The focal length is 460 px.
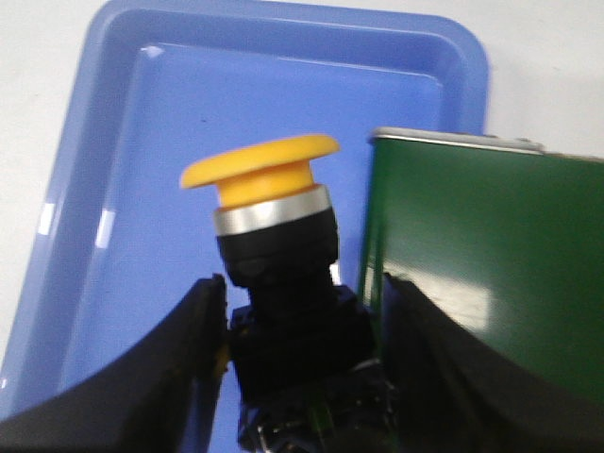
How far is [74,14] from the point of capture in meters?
0.367

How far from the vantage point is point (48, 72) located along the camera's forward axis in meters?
0.360

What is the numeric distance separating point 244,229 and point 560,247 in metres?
0.165

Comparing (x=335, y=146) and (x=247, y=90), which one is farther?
(x=247, y=90)

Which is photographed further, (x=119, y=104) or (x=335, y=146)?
(x=119, y=104)

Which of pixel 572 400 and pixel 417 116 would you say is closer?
pixel 572 400

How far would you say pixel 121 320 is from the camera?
1.004 ft

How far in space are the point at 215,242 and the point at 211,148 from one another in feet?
0.221

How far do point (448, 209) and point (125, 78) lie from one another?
0.246 metres

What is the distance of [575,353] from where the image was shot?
20.0 cm

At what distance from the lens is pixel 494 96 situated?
291 millimetres

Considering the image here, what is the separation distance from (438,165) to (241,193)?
14.4 centimetres

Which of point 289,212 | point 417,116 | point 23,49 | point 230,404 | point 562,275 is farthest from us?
point 23,49

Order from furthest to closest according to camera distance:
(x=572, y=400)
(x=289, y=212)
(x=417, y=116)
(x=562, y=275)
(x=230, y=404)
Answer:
(x=417, y=116) > (x=230, y=404) > (x=562, y=275) > (x=289, y=212) > (x=572, y=400)

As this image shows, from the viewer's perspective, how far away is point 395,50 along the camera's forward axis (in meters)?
0.293

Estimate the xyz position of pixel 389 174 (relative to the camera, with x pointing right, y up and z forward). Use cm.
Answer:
(4.3, 1.6, 23.1)

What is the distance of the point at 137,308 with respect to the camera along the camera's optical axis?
1.006 ft

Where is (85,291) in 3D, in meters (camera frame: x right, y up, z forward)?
(-0.145, -0.057, 0.312)

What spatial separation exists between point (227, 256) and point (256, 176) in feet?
0.068

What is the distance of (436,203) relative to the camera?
0.735 feet

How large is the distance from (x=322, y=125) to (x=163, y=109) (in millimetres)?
119

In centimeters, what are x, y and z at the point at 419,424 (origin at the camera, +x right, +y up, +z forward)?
(2.3, -4.4, 9.3)

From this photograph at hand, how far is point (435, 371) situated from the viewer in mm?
84
